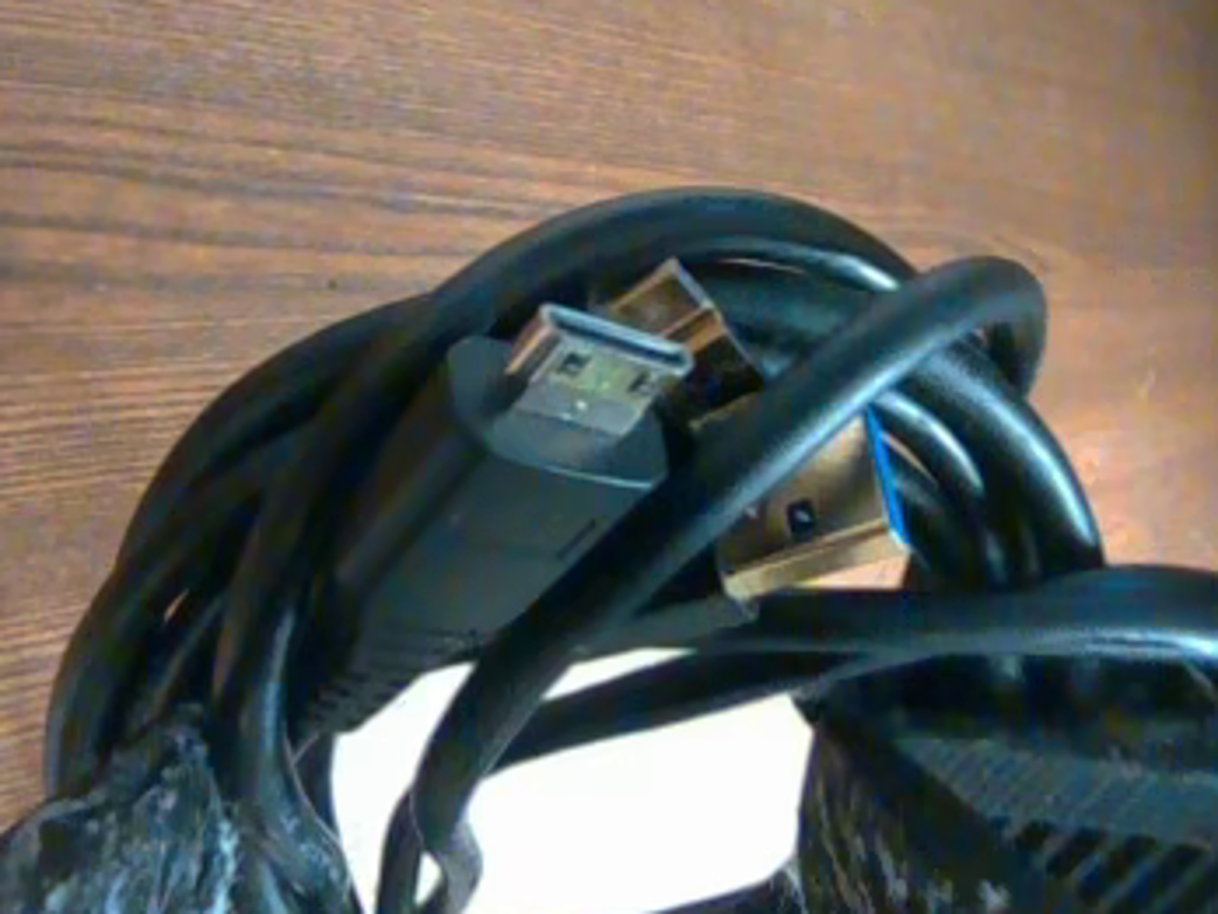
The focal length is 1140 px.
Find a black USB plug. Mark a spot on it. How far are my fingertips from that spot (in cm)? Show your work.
Where the fingertips would meet: at (530, 765), depth ~ 9.5 cm
Black USB plug: at (519, 460), depth ~ 7.5 cm
Forward = object depth - fingertip depth = 7.5 - 9.5 = -2.0 cm
Right of the fingertips ~ 0.0 cm
Down from the fingertips ~ -2.7 cm
Straight-line distance = sqrt(forward**2 + right**2 + down**2) = sqrt((-2.0)**2 + 0.0**2 + (-2.7)**2) = 3.4 cm
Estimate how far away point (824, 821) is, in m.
0.091
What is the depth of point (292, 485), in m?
0.087
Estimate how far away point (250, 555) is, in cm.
8.8
